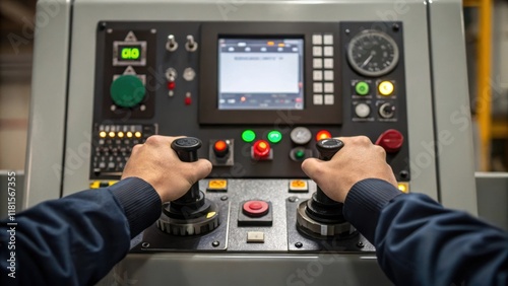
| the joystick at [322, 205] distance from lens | 1.06 m |
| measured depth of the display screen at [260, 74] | 1.21 m |
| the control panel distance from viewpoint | 1.19 m |
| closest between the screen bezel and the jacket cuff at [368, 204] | the jacket cuff |
